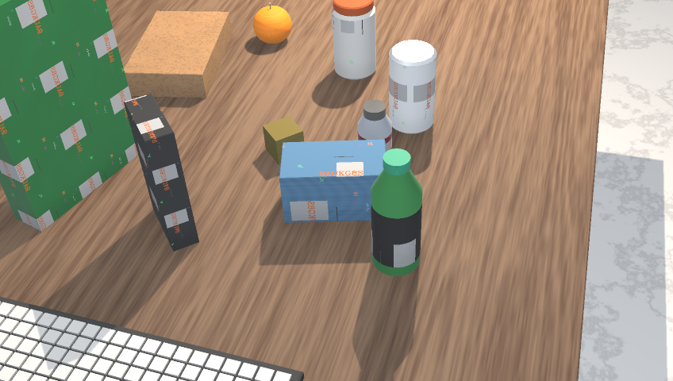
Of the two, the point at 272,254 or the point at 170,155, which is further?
the point at 272,254

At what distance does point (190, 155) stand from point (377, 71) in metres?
0.341

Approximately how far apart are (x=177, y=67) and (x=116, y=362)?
1.745 feet

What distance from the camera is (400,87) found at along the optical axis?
42.43 inches

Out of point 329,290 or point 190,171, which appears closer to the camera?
point 329,290

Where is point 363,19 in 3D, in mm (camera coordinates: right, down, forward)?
(40, -257, 1165)

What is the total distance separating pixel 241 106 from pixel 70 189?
29.8 centimetres

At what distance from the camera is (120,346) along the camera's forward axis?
33.40 inches

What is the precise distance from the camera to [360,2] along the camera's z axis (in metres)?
1.163

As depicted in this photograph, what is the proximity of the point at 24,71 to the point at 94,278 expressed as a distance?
25.8 cm

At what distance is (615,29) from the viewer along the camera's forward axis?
2465 millimetres

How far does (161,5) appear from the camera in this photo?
145.6 centimetres

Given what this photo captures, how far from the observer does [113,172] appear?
1.089 m

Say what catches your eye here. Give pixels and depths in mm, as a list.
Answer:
- can (412, 86): 1069 mm
- bottle (396, 216): 860 mm

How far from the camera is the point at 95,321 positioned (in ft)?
2.873

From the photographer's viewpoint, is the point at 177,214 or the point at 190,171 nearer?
the point at 177,214

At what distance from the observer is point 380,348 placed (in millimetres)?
848

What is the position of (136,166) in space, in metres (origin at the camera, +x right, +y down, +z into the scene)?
(-0.285, -0.034, 1.103)
